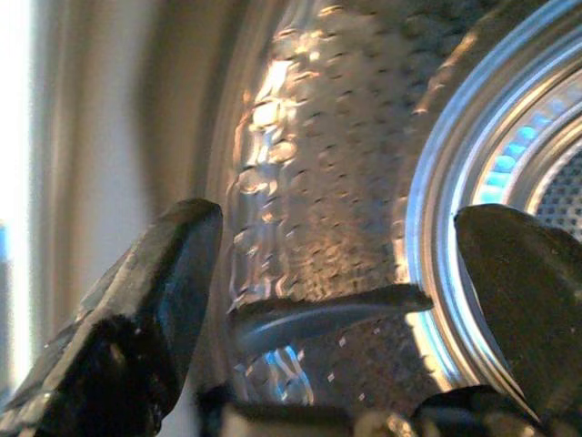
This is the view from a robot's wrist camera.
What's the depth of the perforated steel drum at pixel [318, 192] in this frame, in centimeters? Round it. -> 40 centimeters
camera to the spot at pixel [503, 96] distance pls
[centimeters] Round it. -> 44 centimeters
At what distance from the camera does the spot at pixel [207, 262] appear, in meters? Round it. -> 0.09 meters
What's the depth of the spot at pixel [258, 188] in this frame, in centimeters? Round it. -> 33 centimeters
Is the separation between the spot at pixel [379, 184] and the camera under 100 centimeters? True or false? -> true
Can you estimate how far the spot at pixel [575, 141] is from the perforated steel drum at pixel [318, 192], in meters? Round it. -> 0.33 meters
